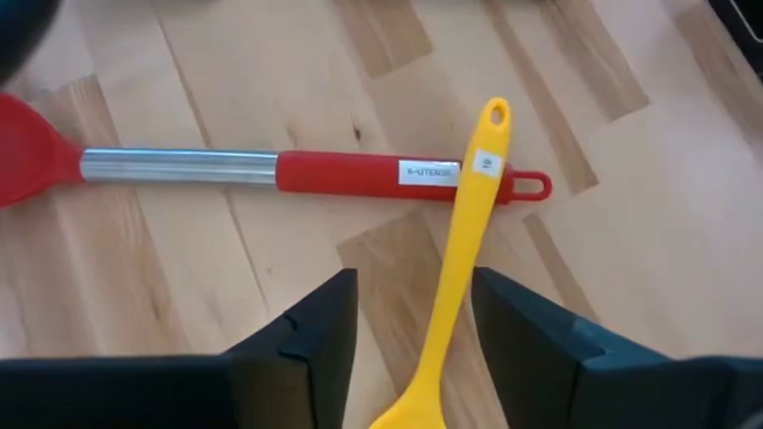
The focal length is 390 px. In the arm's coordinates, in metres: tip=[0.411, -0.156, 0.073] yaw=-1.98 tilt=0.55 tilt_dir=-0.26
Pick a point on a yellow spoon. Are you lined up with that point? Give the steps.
Yellow spoon: pixel (456, 255)
Going straight down, the gripper lands at: (420, 289)
Gap right in the image ≈ 0.016 m
Gap up in the image ≈ 0.014 m
Image right, in the arm's axes = (cos(yaw), sin(yaw)) = (cos(-1.98), sin(-1.98)) = (-0.398, -0.917)
Image up, in the arm's axes = (-sin(yaw), cos(yaw)) = (0.917, -0.398)
Move = gap right × image right + gap up × image up = 0.016 × (-0.398, -0.917) + 0.014 × (0.917, -0.398) = (0.006, -0.020) m
New position = tip + move = (0.411, -0.156) + (0.006, -0.020) = (0.417, -0.176) m
Distance to move = √(0.006² + (-0.020)²) = 0.021 m
Lined up (within 0.02 m)? 0.021 ≥ 0.02, so no
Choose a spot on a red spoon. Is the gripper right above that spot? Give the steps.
Red spoon: pixel (359, 169)
Going straight down, the gripper lands at: (420, 289)
Gap right in the image ≈ -0.027 m
Gap up in the image ≈ 0.056 m
Image right, in the arm's axes = (cos(yaw), sin(yaw)) = (cos(-1.98), sin(-1.98)) = (-0.398, -0.917)
Image up, in the arm's axes = (-sin(yaw), cos(yaw)) = (0.917, -0.398)
Move = gap right × image right + gap up × image up = -0.027 × (-0.398, -0.917) + 0.056 × (0.917, -0.398) = (0.062, 0.002) m
New position = tip + move = (0.411, -0.156) + (0.062, 0.002) = (0.473, -0.154) m
Distance to move = √(0.062² + 0.002²) = 0.062 m
Lined up (within 0.02 m)? 0.062 ≥ 0.02, so no
